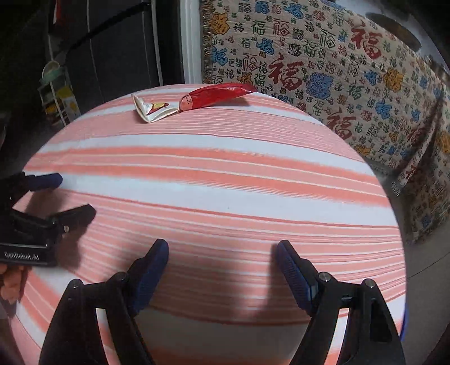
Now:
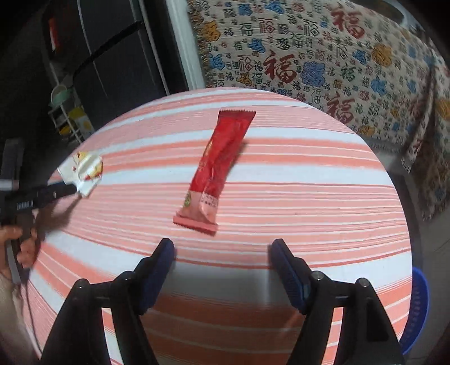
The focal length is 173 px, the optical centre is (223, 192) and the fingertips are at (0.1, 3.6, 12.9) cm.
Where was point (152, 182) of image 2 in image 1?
[136, 199]
